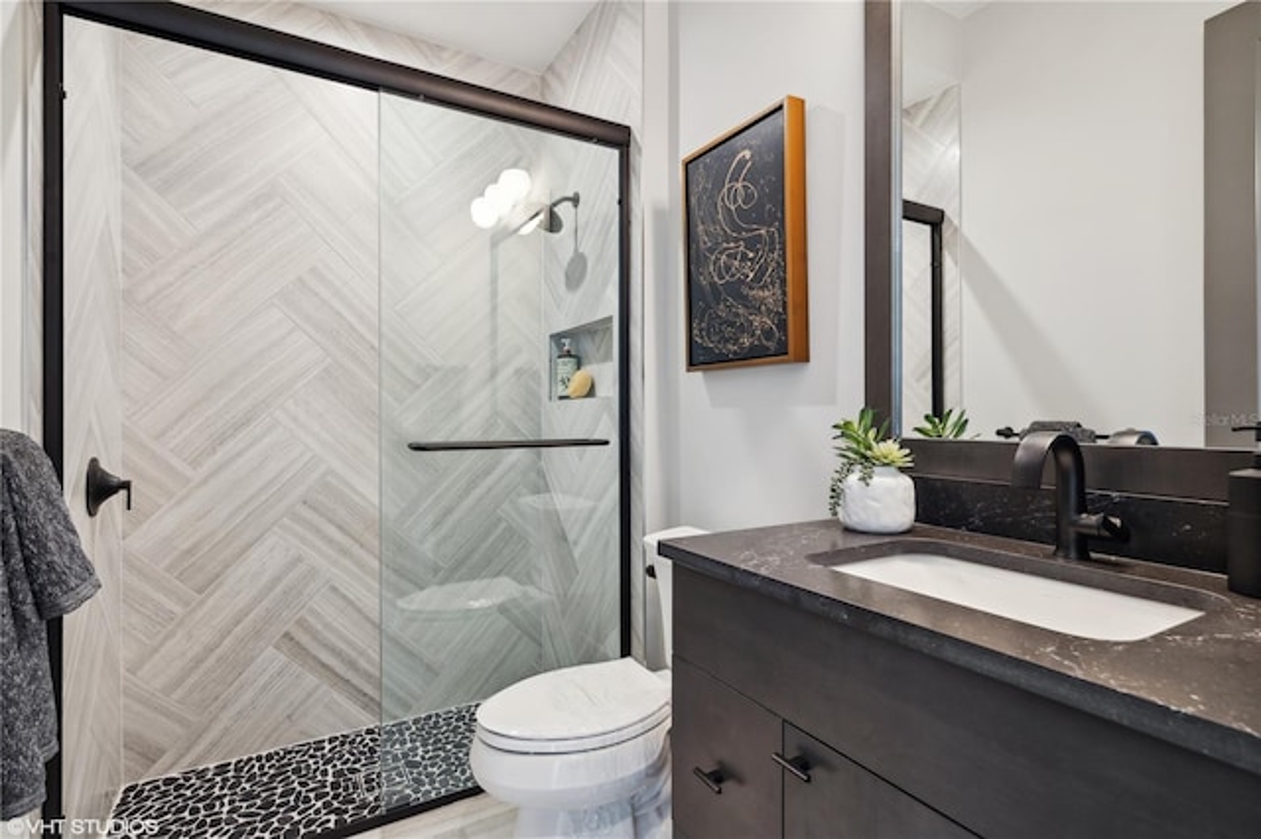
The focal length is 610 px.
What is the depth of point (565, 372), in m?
2.059
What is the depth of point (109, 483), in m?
1.567
